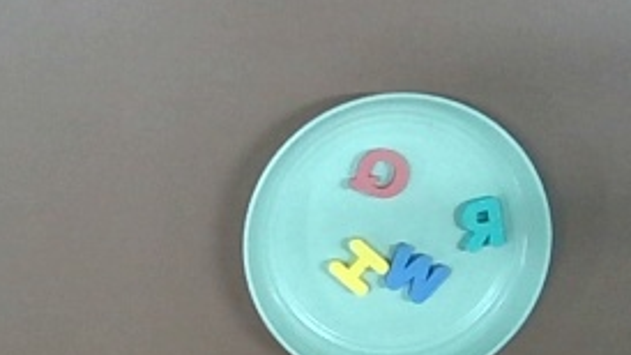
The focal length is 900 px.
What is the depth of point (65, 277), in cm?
60.4
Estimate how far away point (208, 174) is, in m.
0.590
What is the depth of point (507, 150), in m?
0.568
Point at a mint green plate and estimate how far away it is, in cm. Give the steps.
Pixel: (378, 340)
Endpoints: (245, 240), (551, 240)
Size in the image = 551 − 245 = 306 px
Real size ≈ 19.8 cm
Distance from the camera = focal length × real size / size in the image = 900 × 19.8 / 306 = 58.2 cm
